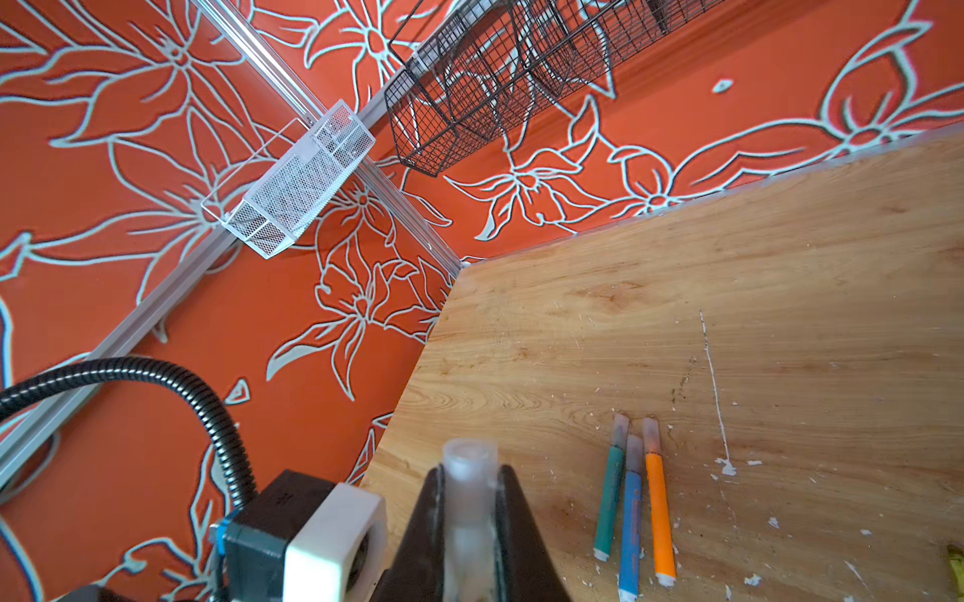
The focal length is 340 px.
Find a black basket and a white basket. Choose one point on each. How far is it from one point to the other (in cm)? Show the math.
Black basket: at (510, 55), depth ≈ 48.7 cm
White basket: at (286, 199), depth ≈ 49.8 cm
Offset in the image plane ≈ 38.1 cm
Depth offset = 49.8 − 48.7 = 1.1 cm
Straight-line distance = √(offset in the image plane² + depth offset²) = √(38.1² + 1.1²) = 38.1 cm
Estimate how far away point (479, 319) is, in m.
0.703
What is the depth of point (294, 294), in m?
0.639
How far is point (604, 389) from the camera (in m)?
0.430
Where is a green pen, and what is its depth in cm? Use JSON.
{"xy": [620, 423], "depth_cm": 38.3}
